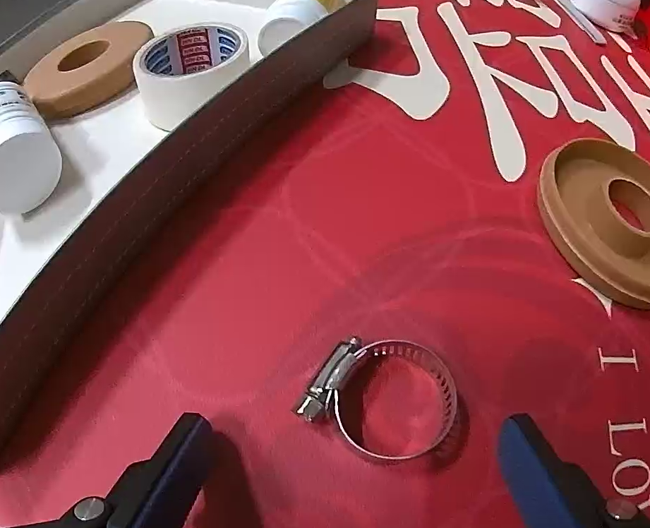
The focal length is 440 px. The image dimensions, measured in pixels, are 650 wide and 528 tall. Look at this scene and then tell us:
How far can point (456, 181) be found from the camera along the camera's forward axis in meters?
0.17

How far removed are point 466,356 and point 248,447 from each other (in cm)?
7.3

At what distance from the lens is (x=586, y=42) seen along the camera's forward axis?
26.0 centimetres

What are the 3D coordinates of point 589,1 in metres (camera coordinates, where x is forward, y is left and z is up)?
(0.271, -0.218, 0.234)

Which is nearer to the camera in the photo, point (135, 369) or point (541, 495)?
point (541, 495)

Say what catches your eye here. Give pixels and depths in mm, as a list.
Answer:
- red worktop (296,220): 158 mm
- tape roll (190,65): 196 mm
- metal hose clamp (387,400): 123 mm
- white bottle (10,146): 133 mm
- grey tray (140,220): 141 mm

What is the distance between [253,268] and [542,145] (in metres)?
0.15

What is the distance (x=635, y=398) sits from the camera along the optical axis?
12.0 centimetres

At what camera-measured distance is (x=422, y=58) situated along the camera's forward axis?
0.727ft

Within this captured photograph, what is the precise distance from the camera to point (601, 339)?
132mm

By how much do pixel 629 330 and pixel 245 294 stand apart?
142 mm

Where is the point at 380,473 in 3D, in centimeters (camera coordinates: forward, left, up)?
(11.1, -1.5, -5.9)

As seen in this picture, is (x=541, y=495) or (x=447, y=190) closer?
(x=541, y=495)

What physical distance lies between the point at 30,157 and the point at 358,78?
15.7 centimetres

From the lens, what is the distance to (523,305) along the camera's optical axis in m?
0.14

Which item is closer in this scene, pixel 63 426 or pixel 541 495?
pixel 541 495

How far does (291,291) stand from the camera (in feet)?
0.47

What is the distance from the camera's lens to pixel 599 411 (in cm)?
11.8
